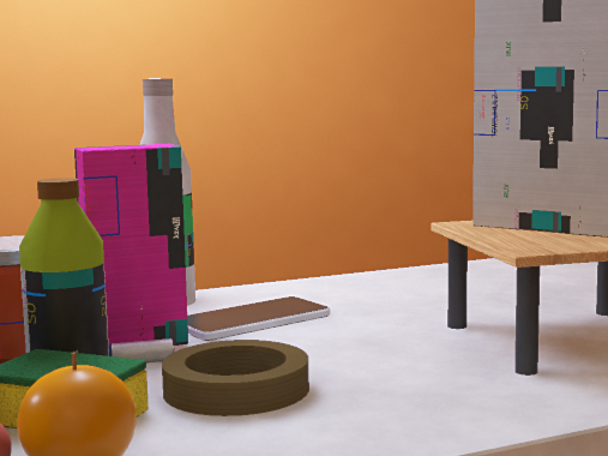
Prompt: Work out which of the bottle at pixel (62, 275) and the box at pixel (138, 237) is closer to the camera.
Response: The bottle.

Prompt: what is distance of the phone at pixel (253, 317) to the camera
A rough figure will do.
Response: 91 cm.

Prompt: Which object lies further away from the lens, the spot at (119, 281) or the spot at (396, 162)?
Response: The spot at (396, 162).

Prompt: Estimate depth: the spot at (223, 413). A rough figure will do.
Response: 68 cm.

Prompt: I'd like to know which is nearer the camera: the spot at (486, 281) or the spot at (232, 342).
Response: The spot at (232, 342).

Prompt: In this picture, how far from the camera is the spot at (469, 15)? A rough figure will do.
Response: 153 cm.

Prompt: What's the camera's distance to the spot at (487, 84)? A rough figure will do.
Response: 84 cm.

